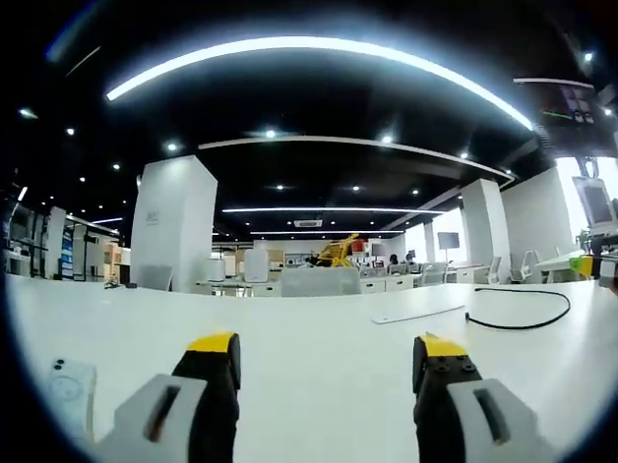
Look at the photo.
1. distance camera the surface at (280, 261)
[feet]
I'd say 10.8 feet.
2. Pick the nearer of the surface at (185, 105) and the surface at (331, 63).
That would be the surface at (331, 63).
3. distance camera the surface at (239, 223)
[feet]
Approximately 18.8 feet.
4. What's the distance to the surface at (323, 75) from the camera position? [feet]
The surface at (323, 75) sits about 6.0 feet away.
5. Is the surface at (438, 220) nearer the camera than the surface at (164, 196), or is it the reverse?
The surface at (164, 196) is nearer.
